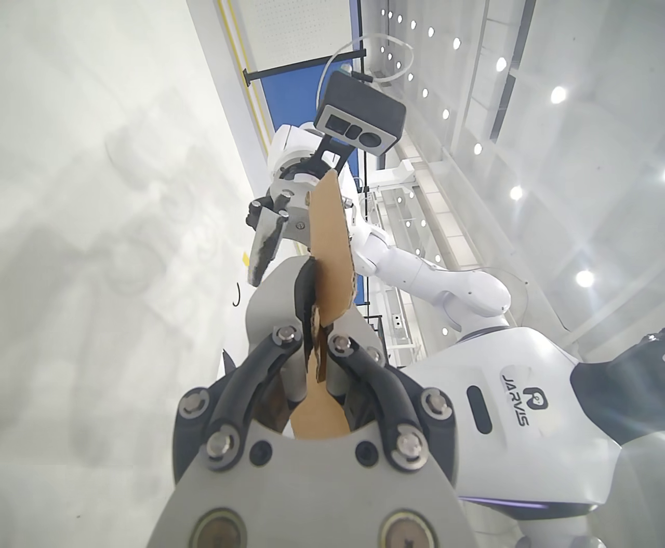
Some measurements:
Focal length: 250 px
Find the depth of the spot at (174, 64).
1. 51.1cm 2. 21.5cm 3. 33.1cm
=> 3
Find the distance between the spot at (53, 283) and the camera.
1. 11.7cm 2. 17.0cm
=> 2
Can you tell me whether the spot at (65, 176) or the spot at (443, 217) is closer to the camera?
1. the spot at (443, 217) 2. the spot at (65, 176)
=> 2
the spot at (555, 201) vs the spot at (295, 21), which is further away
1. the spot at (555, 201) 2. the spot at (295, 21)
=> 1
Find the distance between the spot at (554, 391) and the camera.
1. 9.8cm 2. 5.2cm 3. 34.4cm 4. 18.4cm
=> 3
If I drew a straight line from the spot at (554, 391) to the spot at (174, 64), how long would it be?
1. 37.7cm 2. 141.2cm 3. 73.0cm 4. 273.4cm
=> 3
